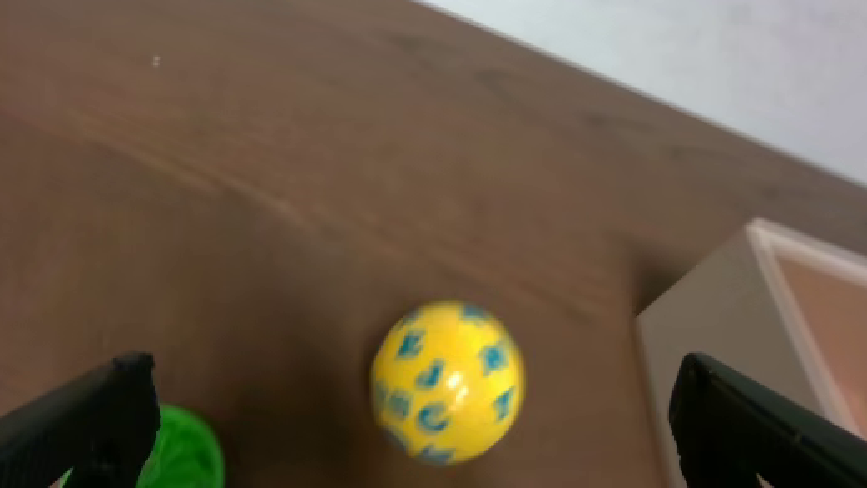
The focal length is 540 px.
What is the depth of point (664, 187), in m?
0.48
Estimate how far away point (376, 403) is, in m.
0.23
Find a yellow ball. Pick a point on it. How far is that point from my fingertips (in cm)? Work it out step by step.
Where the fingertips would meet: pixel (400, 384), depth ≈ 9.5 cm
Yellow ball: pixel (448, 372), depth ≈ 21.0 cm
Ahead = object depth - fingertip depth = 21.0 - 9.5 = 11.5 cm
Right of the fingertips ≈ 1.7 cm
Down from the fingertips ≈ 3.6 cm
Total distance = √(ahead² + right² + down²) = √(11.5² + 1.7² + 3.6²) = 12.2 cm
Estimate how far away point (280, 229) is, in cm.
30.8
